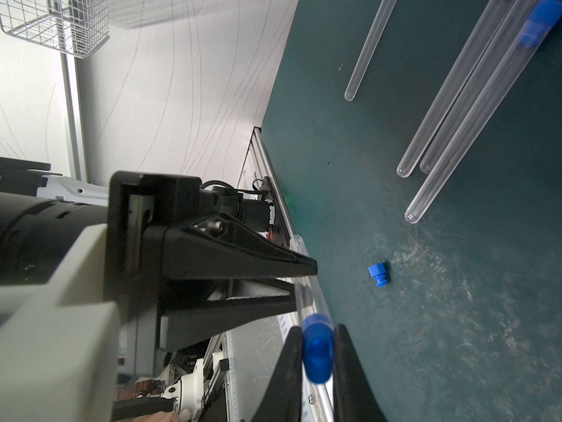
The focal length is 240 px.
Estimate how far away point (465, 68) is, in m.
0.196
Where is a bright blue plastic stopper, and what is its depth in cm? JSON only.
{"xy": [317, 347], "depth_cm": 8.2}
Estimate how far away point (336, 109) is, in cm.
35.0
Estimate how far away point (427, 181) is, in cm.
21.0
